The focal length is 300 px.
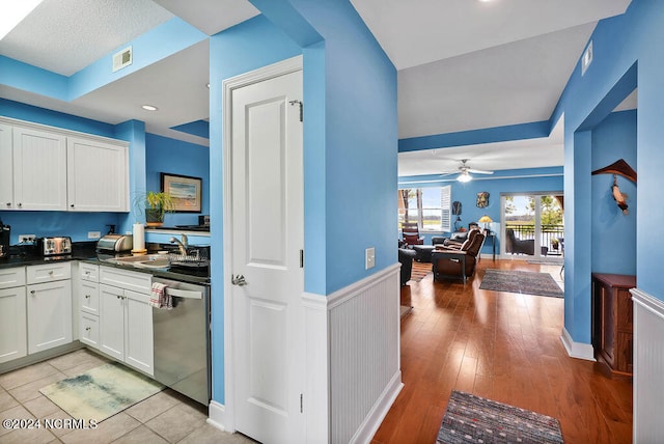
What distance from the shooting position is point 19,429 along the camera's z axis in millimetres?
1835

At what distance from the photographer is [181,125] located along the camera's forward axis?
3.76 meters

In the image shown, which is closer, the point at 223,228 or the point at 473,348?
the point at 223,228

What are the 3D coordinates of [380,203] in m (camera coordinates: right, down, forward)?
(0.33, -0.12, 2.02)

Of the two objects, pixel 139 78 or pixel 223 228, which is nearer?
pixel 223 228

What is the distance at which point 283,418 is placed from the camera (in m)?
1.60

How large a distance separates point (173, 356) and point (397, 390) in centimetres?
165

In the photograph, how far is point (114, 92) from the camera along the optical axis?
2756 millimetres

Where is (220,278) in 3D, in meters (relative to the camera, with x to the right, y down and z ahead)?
(-0.70, 0.35, 1.85)

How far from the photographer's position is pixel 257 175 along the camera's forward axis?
1695 millimetres

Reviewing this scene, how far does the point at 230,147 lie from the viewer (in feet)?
5.89

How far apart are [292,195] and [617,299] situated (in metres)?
2.77

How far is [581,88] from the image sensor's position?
244 cm

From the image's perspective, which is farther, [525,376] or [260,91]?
[525,376]

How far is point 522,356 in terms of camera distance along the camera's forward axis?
9.16ft

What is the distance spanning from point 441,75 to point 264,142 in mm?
2037

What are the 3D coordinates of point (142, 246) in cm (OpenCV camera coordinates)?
(-206, 26, 321)

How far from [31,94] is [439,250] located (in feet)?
20.7

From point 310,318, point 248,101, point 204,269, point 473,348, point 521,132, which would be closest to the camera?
point 310,318

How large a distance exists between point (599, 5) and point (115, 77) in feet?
11.1

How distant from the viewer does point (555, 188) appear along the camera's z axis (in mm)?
8133

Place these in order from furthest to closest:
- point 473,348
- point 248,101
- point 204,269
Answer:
point 473,348
point 204,269
point 248,101

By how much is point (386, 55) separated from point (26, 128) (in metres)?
3.43
